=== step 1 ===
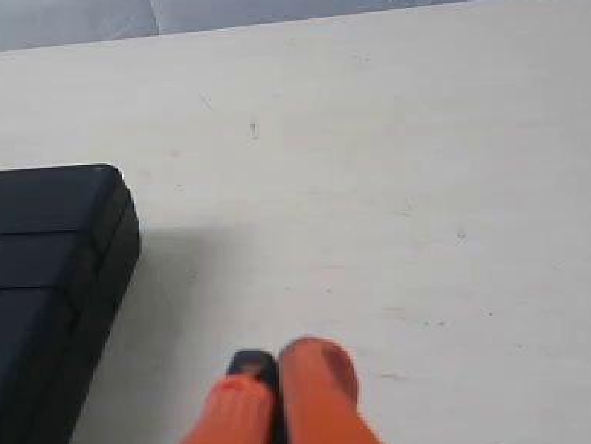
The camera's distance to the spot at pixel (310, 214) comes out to 42.4 centimeters.
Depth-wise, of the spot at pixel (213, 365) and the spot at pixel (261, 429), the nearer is the spot at pixel (261, 429).
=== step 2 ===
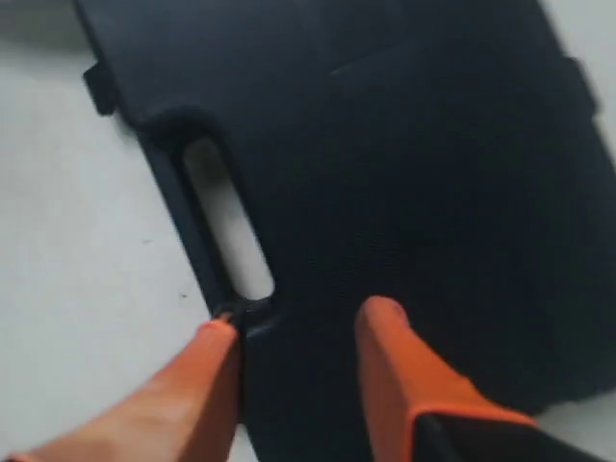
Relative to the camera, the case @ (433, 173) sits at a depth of 21.5 centimeters.
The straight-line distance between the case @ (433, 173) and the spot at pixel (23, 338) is 25.4 centimeters.
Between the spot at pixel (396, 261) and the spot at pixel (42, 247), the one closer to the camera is the spot at pixel (396, 261).
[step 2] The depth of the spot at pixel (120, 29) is 21.9 centimeters.
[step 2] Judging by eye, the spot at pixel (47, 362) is 28.4 centimeters from the camera.
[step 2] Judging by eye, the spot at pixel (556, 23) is 25.7 centimeters from the camera.
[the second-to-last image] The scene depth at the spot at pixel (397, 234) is 39.9 centimeters.
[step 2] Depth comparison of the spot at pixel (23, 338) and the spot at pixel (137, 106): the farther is the spot at pixel (23, 338).
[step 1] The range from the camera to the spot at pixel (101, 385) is 34.3 centimeters.
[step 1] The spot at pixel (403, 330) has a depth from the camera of 34.6 centimeters.
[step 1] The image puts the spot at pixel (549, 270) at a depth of 36.3 centimeters.
